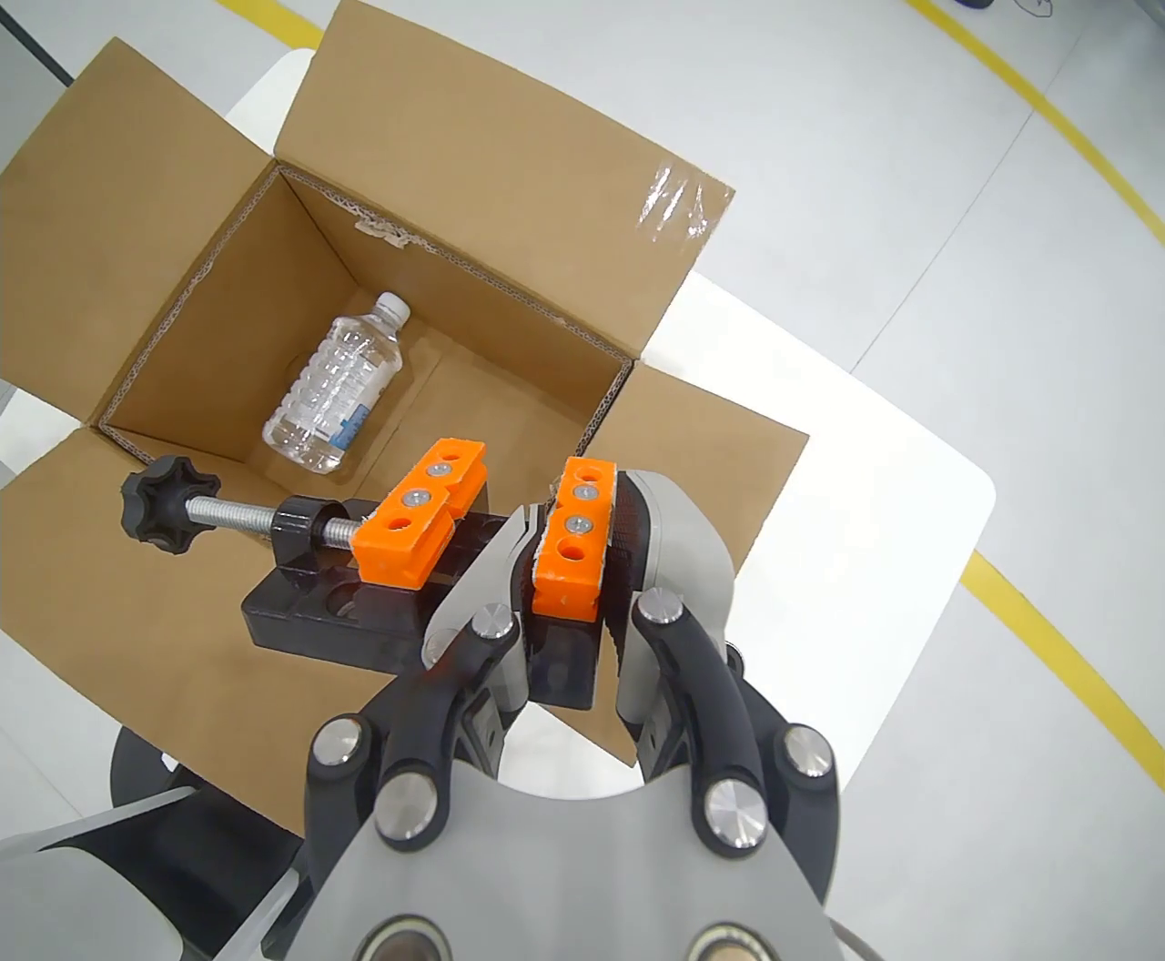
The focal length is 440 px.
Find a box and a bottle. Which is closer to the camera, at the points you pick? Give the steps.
Box: pixel (176, 268), depth: about 30.0 cm
Bottle: pixel (317, 421), depth: about 39.7 cm
Depths: 30.0 < 39.7
Closer: box
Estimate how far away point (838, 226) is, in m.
1.24
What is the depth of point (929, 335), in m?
1.22
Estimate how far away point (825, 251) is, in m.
1.23
